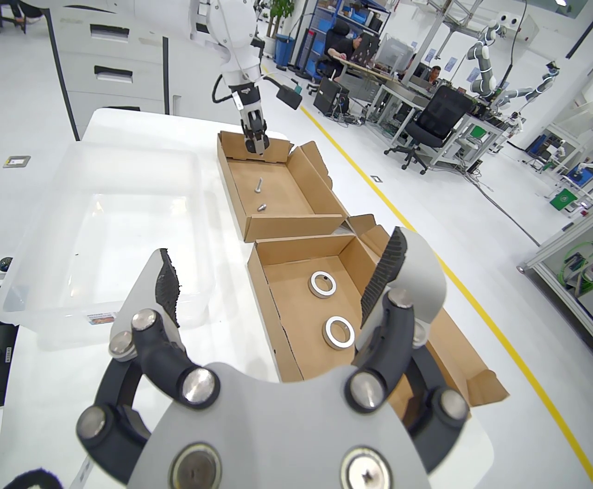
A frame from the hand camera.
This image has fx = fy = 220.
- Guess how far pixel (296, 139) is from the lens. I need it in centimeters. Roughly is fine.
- ~260 centimeters.
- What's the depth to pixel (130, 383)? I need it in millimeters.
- ~71 millimeters.
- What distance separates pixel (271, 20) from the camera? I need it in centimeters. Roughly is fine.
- ~430 centimeters.
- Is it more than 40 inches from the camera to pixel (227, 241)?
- No.
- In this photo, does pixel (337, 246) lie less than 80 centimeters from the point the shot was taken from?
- Yes.
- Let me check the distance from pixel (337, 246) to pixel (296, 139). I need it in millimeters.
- ~2440 millimeters.
